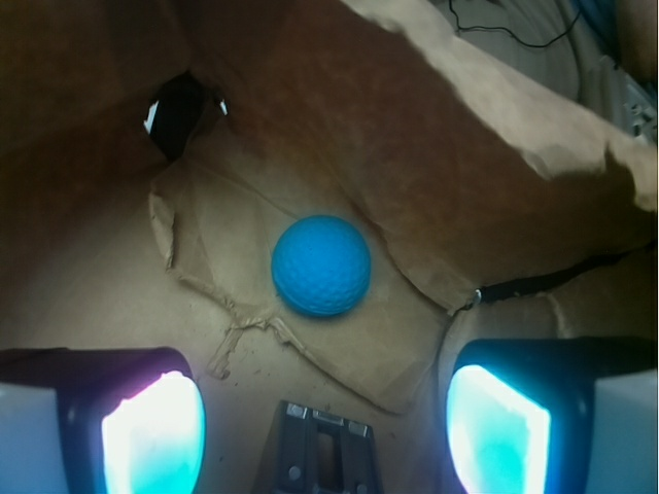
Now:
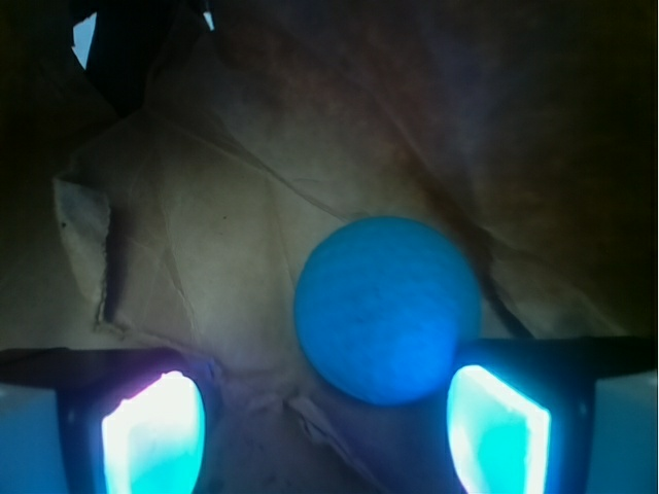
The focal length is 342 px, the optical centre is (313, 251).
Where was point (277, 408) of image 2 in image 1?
[262, 325]
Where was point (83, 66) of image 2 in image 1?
[149, 132]
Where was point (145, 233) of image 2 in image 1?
[188, 226]
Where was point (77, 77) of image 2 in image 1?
[145, 138]
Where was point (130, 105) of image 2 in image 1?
[176, 154]
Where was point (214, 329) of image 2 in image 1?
[226, 281]
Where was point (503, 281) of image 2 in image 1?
[396, 256]
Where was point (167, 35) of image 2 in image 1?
[199, 116]
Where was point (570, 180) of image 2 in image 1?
[410, 194]
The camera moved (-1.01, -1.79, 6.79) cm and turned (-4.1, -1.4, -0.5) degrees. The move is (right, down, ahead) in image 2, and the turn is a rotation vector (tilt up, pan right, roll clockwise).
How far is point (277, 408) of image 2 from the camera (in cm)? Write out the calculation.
Same point in image 1: (262, 325)
Lens distortion: small
Corrected for the turn = (262, 325) rotated by (4.1, 1.4, 0.5) degrees = (271, 299)
Parallax in y = 299 - 408 = -109 px
Pixels from centre = 299 - 251 = 48 px
Depth = (focal length * move down - pixels from centre * move ahead) / parallax = (342 * (-1.79) - 48 * 6.79) / (-109) = (-612.18 - 325.92) / (-109) = -938.1 / (-109) = 8.6 cm
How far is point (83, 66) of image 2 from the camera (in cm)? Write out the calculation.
Same point in image 1: (149, 132)
Lens distortion: too large to triangulate
Depth: about 8.7 cm
